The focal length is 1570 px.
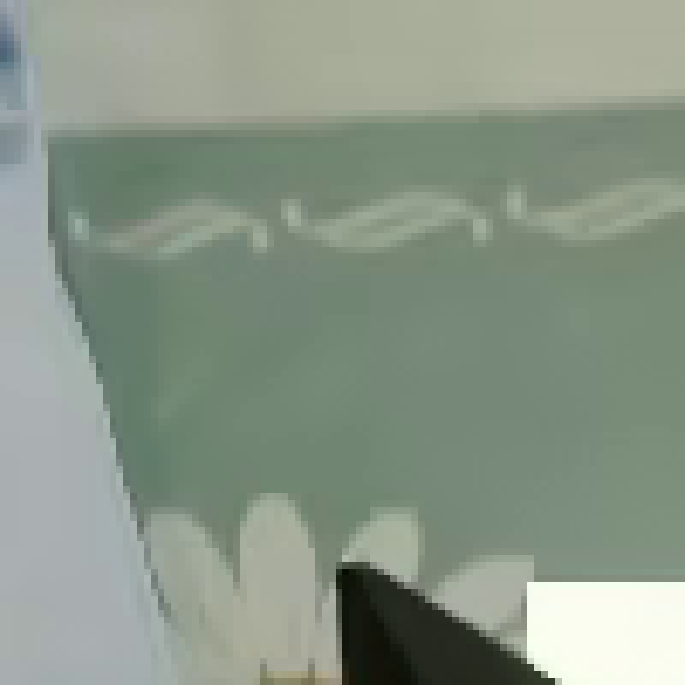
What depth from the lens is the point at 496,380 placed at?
0.280 metres

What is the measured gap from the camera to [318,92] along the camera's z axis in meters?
0.258

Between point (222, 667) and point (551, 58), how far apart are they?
0.132m

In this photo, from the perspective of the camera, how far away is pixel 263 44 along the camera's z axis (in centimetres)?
25.4

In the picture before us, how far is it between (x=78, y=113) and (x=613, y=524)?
12.0 centimetres

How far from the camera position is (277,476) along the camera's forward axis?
0.945 feet

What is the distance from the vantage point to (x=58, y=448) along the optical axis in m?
0.286

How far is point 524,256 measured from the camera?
0.270 m

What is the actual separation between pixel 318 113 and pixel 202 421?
0.061 meters

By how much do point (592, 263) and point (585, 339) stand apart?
0.014 metres

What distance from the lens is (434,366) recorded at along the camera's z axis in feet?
0.914

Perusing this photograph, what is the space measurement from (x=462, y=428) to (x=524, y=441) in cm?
1.1

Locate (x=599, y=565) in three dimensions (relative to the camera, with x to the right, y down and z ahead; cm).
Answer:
(4.6, 4.0, 29.5)

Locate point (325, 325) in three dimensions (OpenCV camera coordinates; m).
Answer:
(-0.003, -0.003, 0.275)

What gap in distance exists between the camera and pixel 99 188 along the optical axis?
0.866 ft

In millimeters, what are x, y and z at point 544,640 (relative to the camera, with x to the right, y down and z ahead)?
(37, 55, 302)

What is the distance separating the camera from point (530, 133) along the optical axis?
0.857ft

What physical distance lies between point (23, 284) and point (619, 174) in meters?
0.102
